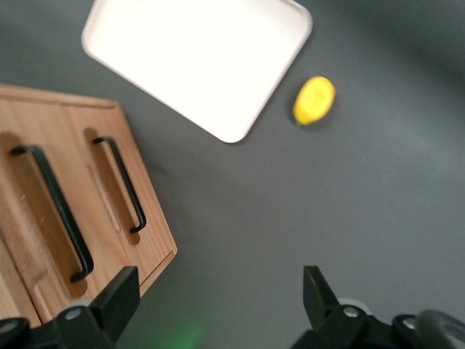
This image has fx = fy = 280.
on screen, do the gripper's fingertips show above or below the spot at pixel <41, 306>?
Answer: Above
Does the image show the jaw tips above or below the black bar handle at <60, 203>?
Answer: Below
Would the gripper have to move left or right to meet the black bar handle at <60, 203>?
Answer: Left
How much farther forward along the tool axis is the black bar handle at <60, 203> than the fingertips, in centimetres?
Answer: 16.9cm
